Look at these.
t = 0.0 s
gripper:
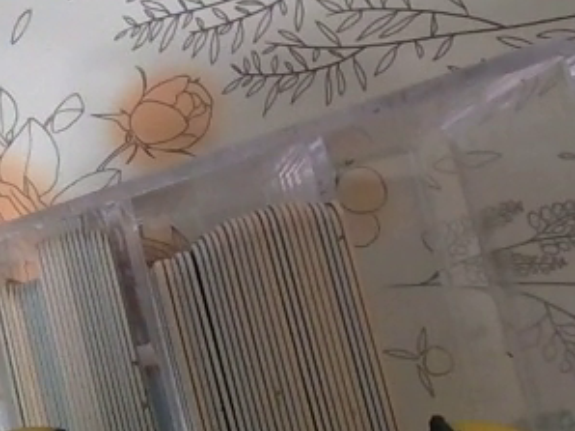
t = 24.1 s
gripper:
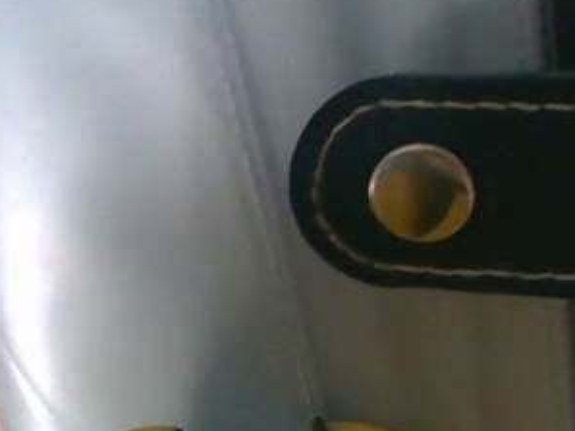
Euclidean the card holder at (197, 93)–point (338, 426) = 4.1 centimeters
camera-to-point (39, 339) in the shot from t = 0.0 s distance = 11.9 centimeters
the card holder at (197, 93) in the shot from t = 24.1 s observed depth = 8.5 centimeters
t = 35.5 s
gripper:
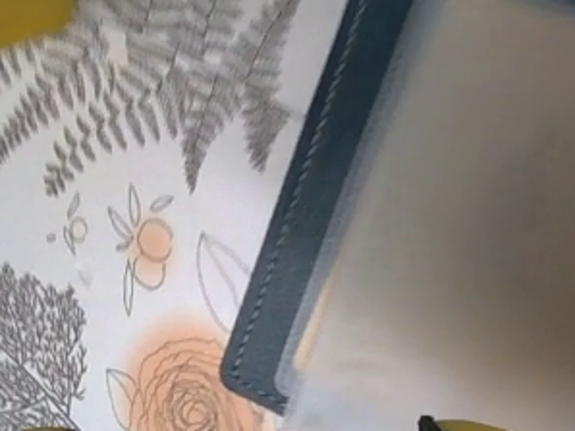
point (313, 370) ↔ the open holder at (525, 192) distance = 5.6 centimeters
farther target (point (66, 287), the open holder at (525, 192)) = point (66, 287)
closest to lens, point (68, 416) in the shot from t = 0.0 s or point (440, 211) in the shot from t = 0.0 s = point (68, 416) in the shot from t = 0.0 s
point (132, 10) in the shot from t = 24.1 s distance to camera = 8.3 centimeters
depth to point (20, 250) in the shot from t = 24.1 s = 9.7 centimeters
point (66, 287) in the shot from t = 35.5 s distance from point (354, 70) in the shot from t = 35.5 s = 10.1 centimeters
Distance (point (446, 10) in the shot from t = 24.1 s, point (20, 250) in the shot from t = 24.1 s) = 6.1 centimeters
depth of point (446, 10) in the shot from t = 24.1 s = 7.7 centimeters
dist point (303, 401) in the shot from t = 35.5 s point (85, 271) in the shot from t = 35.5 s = 7.3 centimeters
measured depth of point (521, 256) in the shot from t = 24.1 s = 7.5 centimeters
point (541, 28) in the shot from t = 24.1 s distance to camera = 7.6 centimeters
